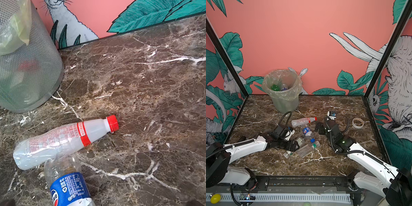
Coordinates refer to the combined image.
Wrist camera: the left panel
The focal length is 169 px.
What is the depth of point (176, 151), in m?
0.289
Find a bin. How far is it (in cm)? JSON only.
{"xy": [5, 69], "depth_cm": 34.4}
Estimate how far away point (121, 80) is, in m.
0.406
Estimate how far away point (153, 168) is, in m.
0.287
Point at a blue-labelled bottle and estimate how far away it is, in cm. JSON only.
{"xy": [71, 194], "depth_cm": 25.1}
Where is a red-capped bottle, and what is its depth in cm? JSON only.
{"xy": [61, 139], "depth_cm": 31.2}
